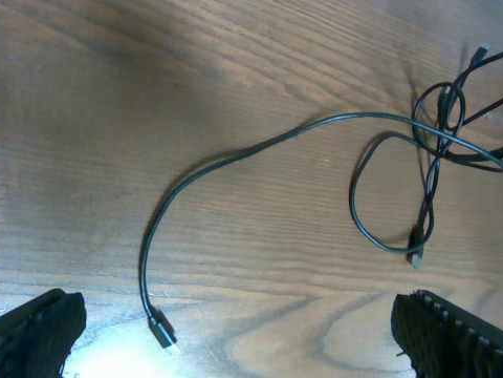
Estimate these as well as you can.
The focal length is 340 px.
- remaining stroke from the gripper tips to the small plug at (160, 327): 0.107 m.
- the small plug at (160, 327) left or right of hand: Left.
